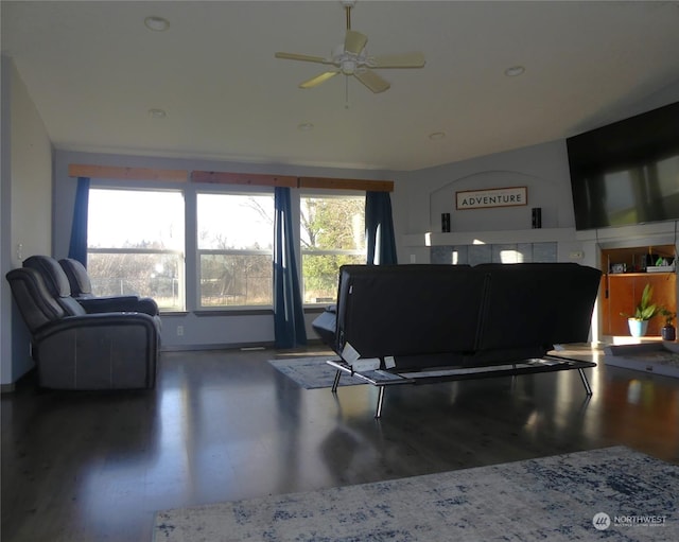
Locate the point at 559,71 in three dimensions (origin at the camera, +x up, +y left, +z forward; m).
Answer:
(1.73, -1.91, 4.33)

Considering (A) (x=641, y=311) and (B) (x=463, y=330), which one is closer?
(B) (x=463, y=330)

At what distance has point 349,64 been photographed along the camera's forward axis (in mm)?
3213

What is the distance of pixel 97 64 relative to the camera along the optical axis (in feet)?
12.8

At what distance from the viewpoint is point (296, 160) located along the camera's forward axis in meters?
6.81

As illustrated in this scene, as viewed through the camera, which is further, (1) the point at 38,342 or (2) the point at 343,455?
(1) the point at 38,342

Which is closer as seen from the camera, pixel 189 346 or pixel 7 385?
pixel 7 385

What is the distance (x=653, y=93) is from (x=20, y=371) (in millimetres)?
6426

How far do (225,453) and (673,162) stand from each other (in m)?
4.92

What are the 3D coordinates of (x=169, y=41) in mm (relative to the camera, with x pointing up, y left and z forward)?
(1647, 1224, 3586)

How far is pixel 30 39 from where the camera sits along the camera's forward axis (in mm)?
3494

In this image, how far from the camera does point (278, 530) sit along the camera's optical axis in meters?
1.67

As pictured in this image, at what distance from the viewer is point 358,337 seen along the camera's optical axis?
120 inches

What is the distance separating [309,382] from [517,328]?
5.62ft

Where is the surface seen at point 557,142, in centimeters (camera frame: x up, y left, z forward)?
(161, -273, 625)

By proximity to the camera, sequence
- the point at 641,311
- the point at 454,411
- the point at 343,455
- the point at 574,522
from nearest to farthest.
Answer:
1. the point at 574,522
2. the point at 343,455
3. the point at 454,411
4. the point at 641,311

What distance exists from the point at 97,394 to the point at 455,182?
530 centimetres

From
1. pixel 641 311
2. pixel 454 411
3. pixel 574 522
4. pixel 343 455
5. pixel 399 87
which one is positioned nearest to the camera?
pixel 574 522

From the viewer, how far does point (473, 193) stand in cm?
697

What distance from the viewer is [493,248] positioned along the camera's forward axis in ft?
22.3

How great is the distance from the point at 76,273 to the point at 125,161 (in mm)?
1749

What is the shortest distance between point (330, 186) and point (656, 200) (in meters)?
3.89

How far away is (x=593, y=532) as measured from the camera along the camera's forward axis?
1656 millimetres
